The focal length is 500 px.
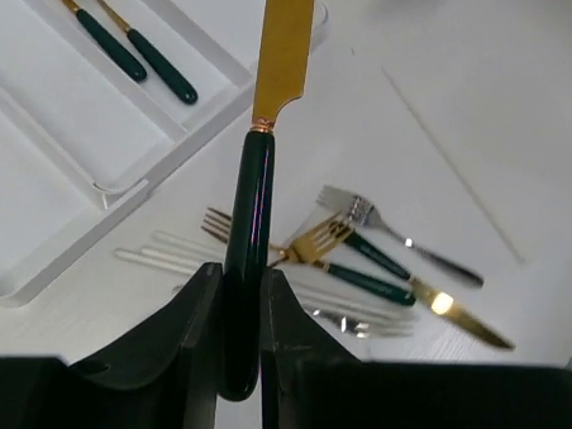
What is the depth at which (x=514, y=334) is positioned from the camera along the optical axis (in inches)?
17.73

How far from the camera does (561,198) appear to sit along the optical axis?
513 mm

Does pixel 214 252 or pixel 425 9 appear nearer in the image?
pixel 214 252

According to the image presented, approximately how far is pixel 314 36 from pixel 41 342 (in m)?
0.366

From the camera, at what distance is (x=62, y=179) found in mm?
384

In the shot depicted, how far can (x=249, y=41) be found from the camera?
0.468 meters

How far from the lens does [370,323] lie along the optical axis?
417 millimetres

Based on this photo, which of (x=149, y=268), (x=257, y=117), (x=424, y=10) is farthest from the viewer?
(x=424, y=10)

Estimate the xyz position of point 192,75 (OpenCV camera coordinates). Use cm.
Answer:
(-8.3, -12.4, 44.0)

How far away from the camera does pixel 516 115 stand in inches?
20.94

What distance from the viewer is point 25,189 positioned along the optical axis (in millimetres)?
375

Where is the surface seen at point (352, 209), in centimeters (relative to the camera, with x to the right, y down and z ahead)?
(5.8, -0.4, 44.5)

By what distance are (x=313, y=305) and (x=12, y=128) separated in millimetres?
282

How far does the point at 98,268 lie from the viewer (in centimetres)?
37.3

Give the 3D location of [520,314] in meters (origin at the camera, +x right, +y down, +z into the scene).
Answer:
(0.212, 0.091, 0.459)

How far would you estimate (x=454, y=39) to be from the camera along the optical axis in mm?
543

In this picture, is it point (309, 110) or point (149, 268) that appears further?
point (309, 110)

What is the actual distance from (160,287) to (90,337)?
6.2 centimetres

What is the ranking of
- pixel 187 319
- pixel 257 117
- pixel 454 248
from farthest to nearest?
1. pixel 454 248
2. pixel 257 117
3. pixel 187 319

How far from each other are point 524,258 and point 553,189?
88 millimetres

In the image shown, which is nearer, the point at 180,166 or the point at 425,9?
the point at 180,166

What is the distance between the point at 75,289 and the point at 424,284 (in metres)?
0.290

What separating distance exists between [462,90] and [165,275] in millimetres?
356
